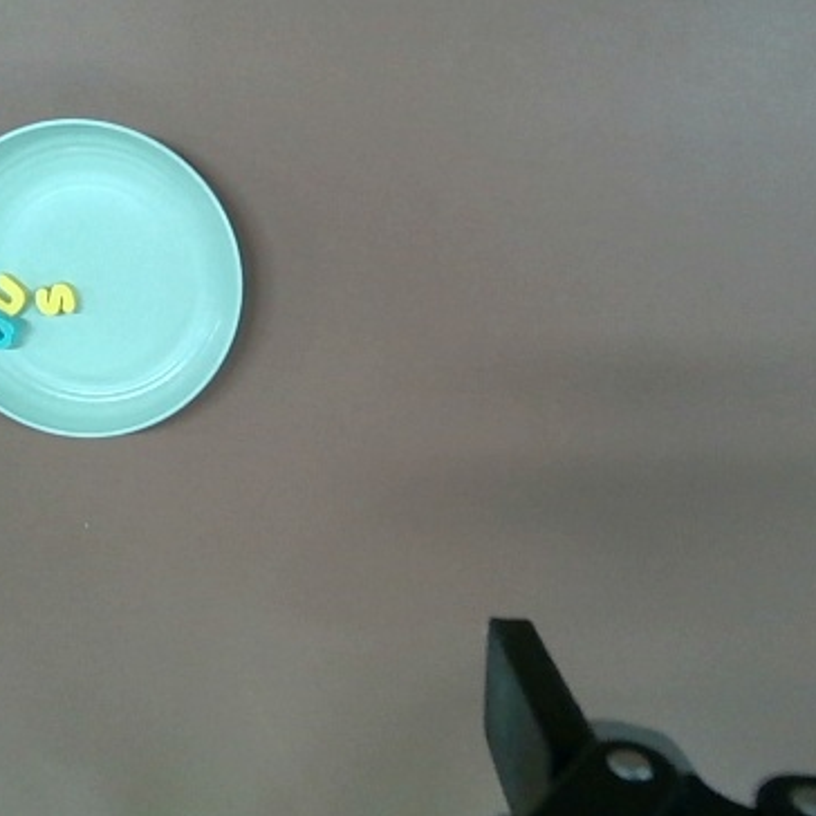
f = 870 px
Operator: What do the fingertips have to move, sideways, up/down and forward/back, to reach the blue plate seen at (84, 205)? Reply in plain English.
Robot: The TCP reaches the blue plate after a tool-frame translation of 4.7 in to the left, 3.5 in up and 15.6 in forward.
